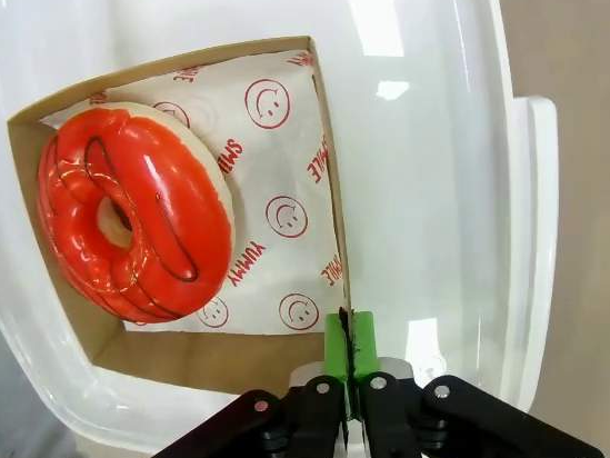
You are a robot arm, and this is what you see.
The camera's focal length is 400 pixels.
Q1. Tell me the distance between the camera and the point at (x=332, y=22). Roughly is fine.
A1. about 13 cm

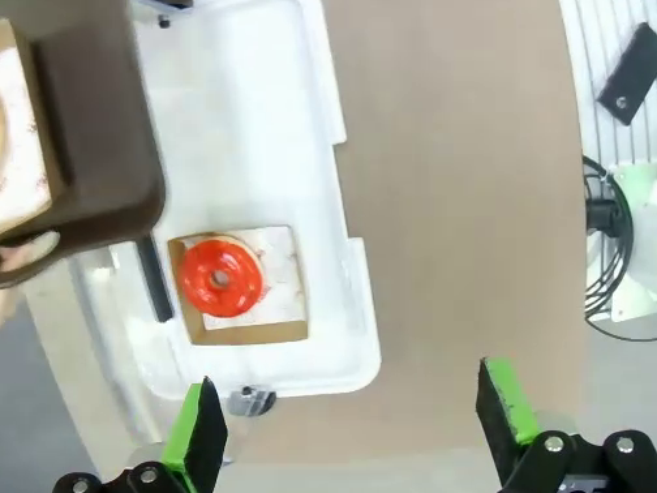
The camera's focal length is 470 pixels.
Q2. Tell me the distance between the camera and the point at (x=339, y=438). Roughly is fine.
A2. about 59 cm

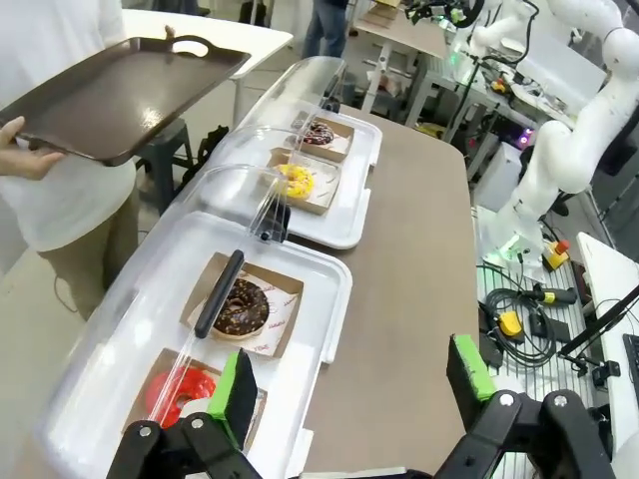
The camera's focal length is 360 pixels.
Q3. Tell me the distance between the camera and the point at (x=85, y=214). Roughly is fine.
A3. about 68 cm

